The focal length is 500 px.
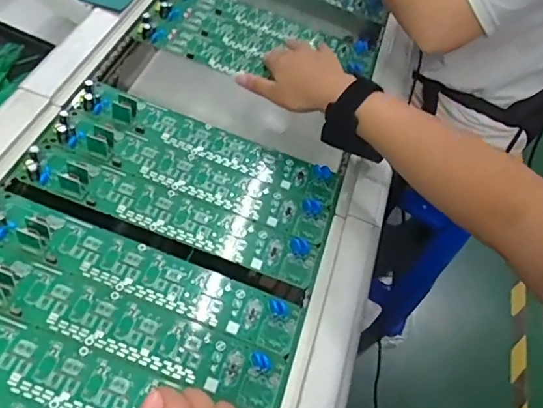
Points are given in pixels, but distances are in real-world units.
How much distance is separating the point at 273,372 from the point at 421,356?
3.607 feet

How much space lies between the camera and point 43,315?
1.256 ft

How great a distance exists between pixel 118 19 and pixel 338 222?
13.58 inches

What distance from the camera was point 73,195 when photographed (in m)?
0.447

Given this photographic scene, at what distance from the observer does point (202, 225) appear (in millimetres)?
458

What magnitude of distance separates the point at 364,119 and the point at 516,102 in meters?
0.477

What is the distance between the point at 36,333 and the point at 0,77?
37.6 centimetres

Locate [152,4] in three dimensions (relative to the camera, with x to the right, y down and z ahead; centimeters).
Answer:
(-14.5, -24.3, 60.7)

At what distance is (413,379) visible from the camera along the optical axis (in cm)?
138.2

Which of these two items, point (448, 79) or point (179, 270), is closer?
point (179, 270)

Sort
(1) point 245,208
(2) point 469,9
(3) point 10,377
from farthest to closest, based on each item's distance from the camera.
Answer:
(2) point 469,9 > (1) point 245,208 > (3) point 10,377

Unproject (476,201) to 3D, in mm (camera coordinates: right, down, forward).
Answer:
(169, -2, 412)

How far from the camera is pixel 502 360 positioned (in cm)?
128.9

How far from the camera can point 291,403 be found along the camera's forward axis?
377 mm

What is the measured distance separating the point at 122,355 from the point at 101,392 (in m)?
0.029

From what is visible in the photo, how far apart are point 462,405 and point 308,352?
3.704 ft

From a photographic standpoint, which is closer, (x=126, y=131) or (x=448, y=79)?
(x=126, y=131)

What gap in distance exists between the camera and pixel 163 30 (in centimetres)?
59.4

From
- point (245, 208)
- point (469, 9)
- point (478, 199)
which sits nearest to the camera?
point (478, 199)

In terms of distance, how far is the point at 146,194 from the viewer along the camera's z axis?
18.24 inches

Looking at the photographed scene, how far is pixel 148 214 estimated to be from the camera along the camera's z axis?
45.3 cm

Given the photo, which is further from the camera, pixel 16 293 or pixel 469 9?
pixel 469 9

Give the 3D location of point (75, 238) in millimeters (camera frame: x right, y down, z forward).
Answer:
(-166, 29, 424)
